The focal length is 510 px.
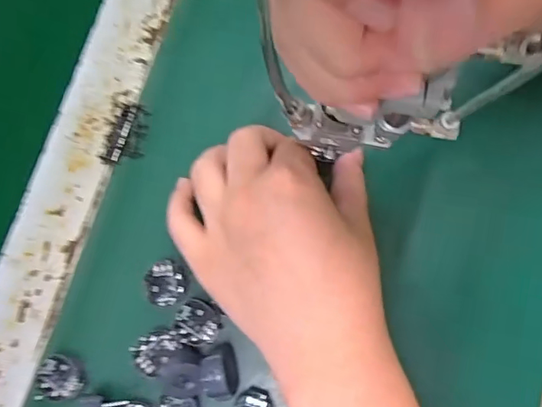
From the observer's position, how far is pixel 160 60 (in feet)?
1.167

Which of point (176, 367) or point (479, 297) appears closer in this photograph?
point (176, 367)

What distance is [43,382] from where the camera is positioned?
306 millimetres

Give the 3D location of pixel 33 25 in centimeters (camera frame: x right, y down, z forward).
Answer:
(-24.4, -18.2, 52.5)

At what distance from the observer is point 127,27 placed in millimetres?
358

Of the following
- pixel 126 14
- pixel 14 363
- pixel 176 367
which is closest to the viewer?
pixel 176 367

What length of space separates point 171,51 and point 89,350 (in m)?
0.206

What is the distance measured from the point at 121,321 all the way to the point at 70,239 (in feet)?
0.208

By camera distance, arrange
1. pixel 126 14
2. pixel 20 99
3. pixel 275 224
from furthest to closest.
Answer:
pixel 20 99 > pixel 126 14 > pixel 275 224

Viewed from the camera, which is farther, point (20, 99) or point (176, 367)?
point (20, 99)

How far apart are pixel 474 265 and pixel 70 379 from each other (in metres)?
0.270

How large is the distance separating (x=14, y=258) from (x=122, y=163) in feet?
0.305

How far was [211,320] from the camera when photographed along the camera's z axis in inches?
12.23

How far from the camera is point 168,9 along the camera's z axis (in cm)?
36.2

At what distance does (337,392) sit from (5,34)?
48.6 centimetres

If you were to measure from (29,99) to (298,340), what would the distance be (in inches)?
17.46

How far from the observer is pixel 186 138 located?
353 millimetres

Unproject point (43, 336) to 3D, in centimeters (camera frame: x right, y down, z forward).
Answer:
(-14.3, 8.3, 32.0)

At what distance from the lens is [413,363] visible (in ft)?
1.088

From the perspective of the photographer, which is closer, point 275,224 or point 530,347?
point 275,224

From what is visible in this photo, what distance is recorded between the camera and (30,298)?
1.073 feet

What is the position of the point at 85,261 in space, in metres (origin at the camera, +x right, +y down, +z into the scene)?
(-0.121, 0.037, 0.332)

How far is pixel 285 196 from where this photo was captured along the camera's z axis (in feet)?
0.806
